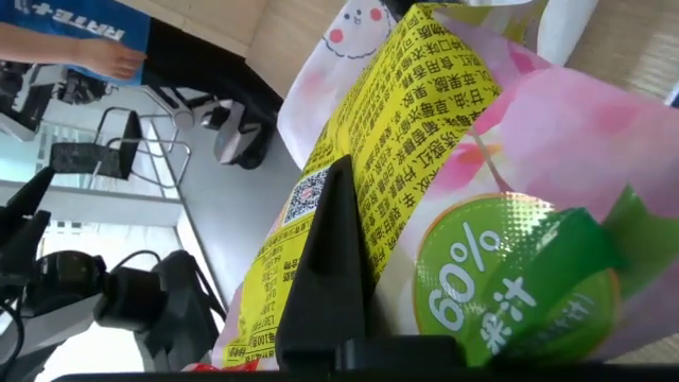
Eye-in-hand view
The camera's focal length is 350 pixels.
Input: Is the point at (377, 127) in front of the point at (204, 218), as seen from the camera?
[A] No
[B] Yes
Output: B
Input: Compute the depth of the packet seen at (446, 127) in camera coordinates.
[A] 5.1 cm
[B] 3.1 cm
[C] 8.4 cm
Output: C
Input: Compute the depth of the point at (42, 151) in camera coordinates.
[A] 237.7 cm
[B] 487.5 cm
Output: A
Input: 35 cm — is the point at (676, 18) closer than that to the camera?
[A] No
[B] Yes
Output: B
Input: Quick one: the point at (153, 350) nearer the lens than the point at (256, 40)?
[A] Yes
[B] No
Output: A
